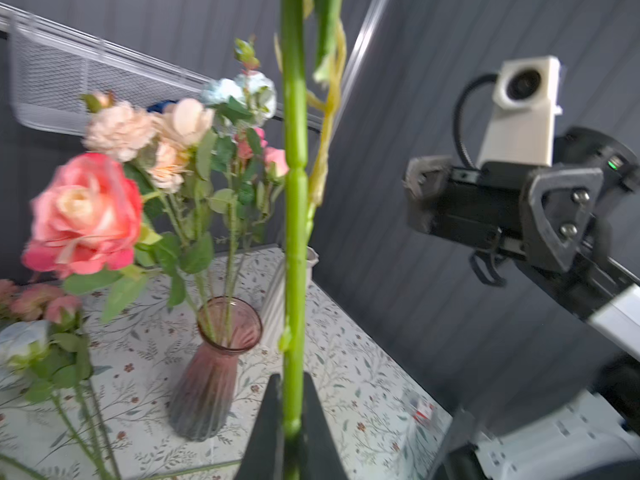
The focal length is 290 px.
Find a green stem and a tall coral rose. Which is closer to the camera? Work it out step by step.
Green stem: pixel (295, 106), depth ~ 5.7 cm
Tall coral rose: pixel (86, 226), depth ~ 18.0 cm
Depths: 5.7 < 18.0
Closer: green stem
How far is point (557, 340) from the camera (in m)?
0.615
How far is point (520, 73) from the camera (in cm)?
21.8
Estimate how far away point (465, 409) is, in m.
0.745
